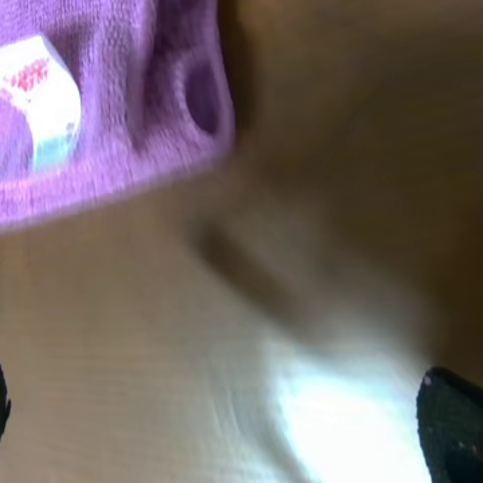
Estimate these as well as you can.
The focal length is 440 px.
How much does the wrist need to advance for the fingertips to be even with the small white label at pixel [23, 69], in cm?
6.8 centimeters.
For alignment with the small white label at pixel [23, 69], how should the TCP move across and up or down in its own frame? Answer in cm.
Left: 5.6 centimeters, up: 6.4 centimeters.
